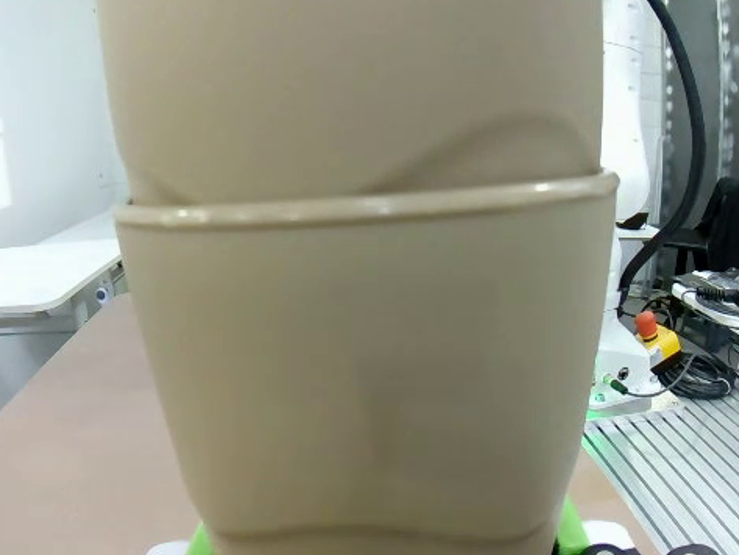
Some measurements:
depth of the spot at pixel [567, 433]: 7.7 cm.
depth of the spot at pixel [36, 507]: 38.0 cm.
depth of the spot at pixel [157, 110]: 5.8 cm.
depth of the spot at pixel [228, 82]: 5.4 cm.
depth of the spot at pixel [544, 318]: 6.5 cm.
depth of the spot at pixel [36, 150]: 239.0 cm.
